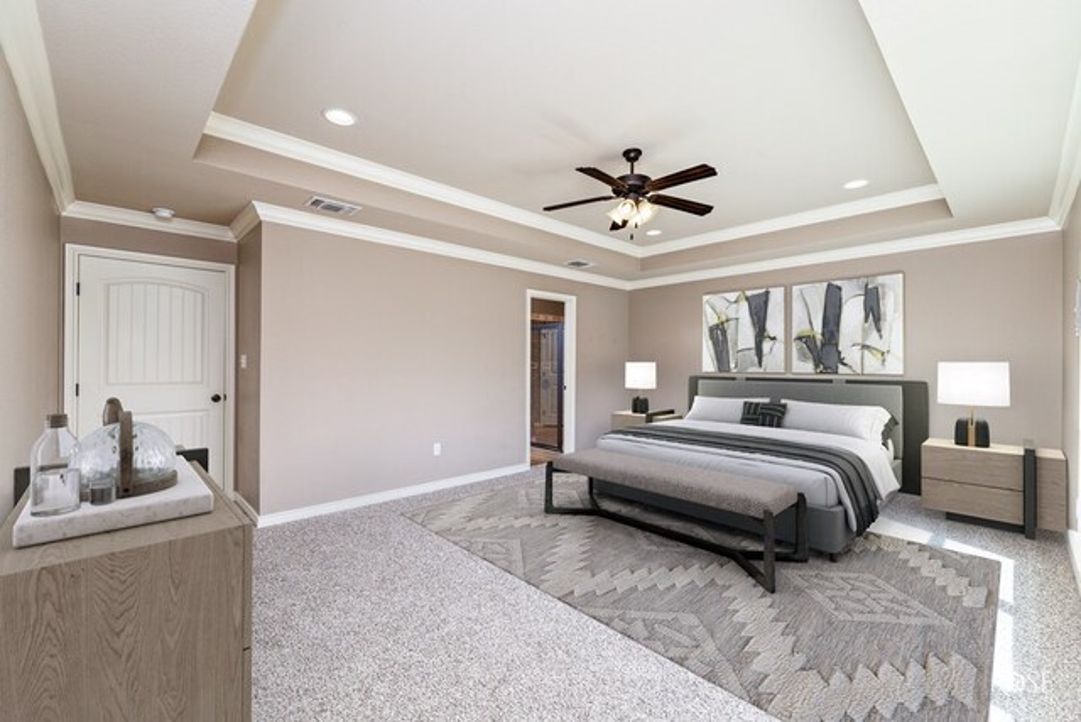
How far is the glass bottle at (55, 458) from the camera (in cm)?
110.4
